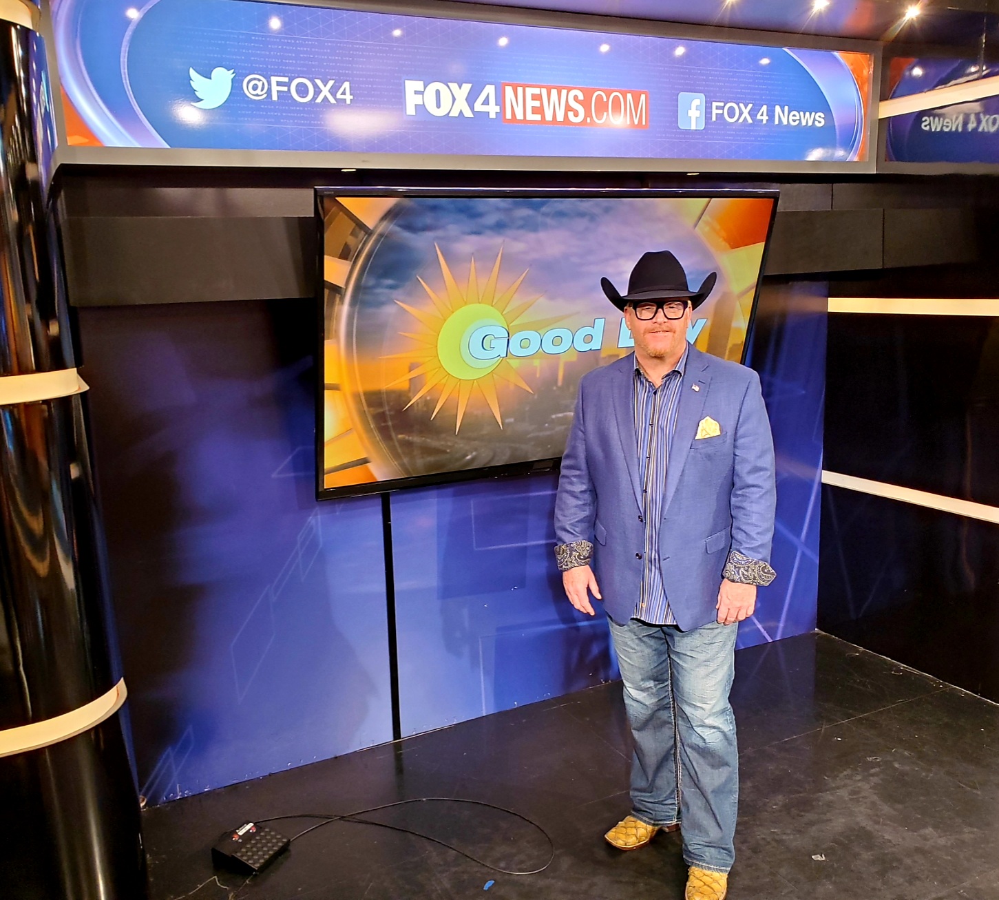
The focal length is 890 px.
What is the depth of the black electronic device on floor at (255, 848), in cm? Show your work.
Edge pixels: (211, 848), (288, 848)
Real size ≈ 24.3 cm
Apparent size = 288 − 211 = 77 px
Depth = focal length × real size ÷ apparent size = 890 × 24.3 ÷ 77 = 280.9 cm
